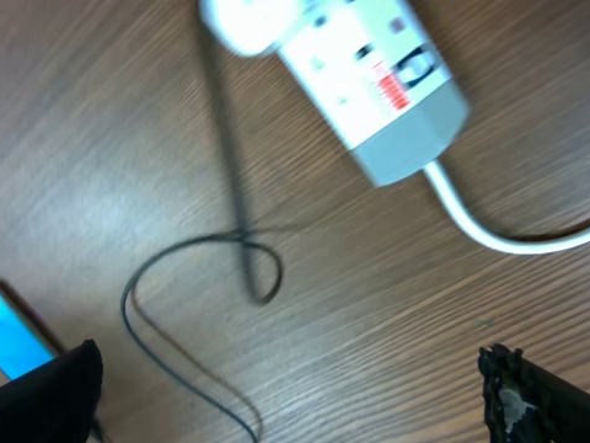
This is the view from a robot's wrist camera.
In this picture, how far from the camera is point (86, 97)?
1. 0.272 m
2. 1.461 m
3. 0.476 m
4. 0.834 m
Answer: 1.
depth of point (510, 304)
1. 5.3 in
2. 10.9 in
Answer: 2.
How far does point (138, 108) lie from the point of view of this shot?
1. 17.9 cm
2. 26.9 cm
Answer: 2.
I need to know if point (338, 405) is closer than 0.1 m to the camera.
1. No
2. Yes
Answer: 1.
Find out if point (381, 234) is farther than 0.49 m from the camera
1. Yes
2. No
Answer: 2.
